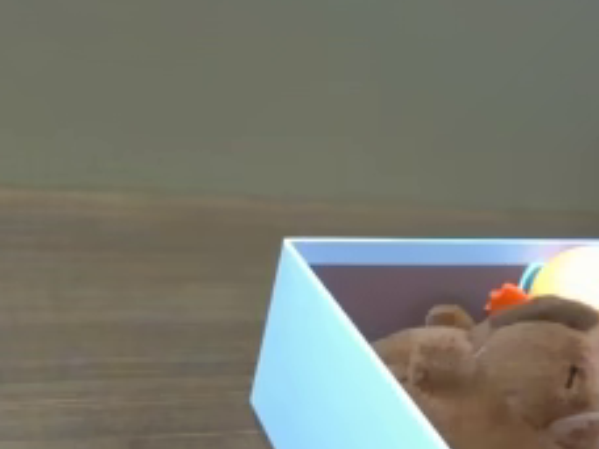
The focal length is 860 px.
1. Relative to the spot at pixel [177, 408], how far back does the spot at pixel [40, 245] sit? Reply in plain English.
That's about 124 mm.
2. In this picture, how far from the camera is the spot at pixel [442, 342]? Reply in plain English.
338 mm from the camera.
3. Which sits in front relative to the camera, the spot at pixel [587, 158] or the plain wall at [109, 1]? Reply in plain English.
The plain wall at [109, 1] is in front.
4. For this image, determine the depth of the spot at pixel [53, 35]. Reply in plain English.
Somewhere near 564 mm.
